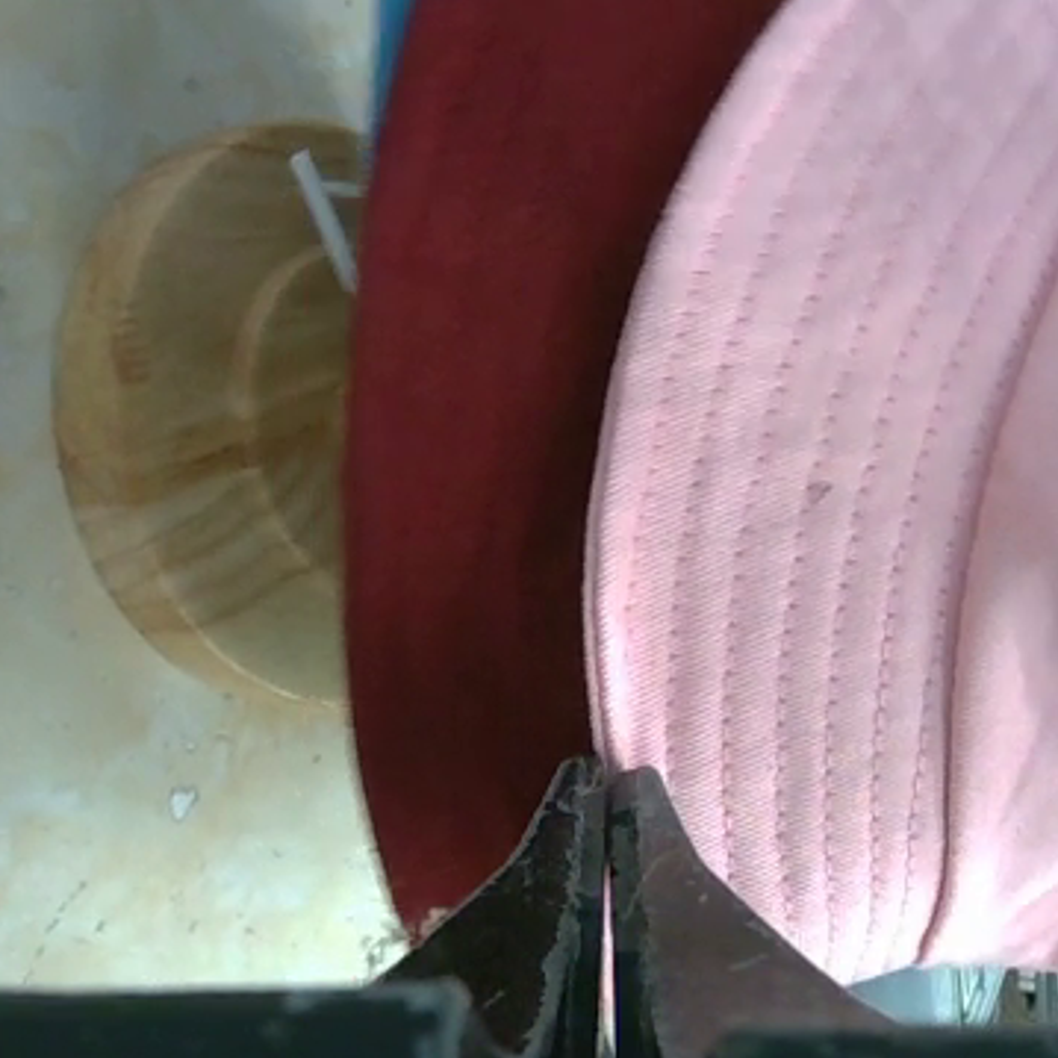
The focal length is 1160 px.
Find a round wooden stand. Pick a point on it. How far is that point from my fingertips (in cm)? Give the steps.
Where the fingertips would meet: pixel (614, 796), depth ≈ 14.9 cm
Round wooden stand: pixel (195, 440), depth ≈ 26.1 cm
Ahead = object depth - fingertip depth = 26.1 - 14.9 = 11.2 cm
Right of the fingertips ≈ -9.4 cm
Down from the fingertips ≈ -6.6 cm
Distance = √(ahead² + right² + down²) = √(11.2² + (-9.4)² + (-6.6)²) = 16.0 cm
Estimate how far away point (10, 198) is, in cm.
24.1
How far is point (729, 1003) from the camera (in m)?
0.08
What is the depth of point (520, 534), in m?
0.16
